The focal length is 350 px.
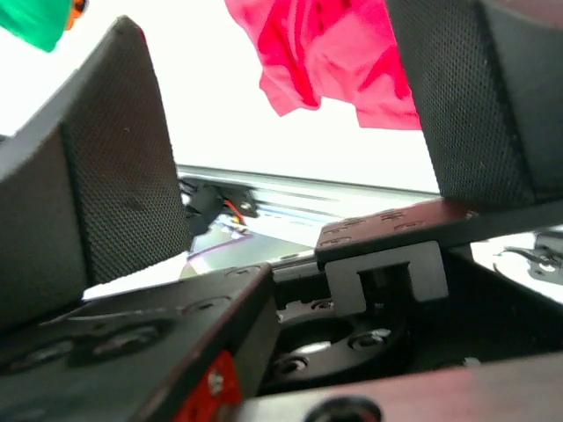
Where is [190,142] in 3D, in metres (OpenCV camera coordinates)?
(-0.144, -0.106, 0.522)

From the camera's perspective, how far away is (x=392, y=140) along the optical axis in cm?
33.3

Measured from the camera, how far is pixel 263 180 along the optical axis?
431 mm

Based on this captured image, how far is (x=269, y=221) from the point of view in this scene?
432mm

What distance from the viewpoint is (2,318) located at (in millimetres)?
74

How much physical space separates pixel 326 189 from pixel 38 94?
69.5 centimetres

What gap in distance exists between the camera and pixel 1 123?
0.663m

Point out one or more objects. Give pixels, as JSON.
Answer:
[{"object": "t-shirt", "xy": [325, 53]}]

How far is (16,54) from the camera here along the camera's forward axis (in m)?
0.689

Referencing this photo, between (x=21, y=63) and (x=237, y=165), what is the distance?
582 mm

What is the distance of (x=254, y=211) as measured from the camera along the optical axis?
17.61 inches

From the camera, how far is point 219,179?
484 mm

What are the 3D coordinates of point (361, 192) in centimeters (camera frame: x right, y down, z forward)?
(7.8, -2.1, 35.4)
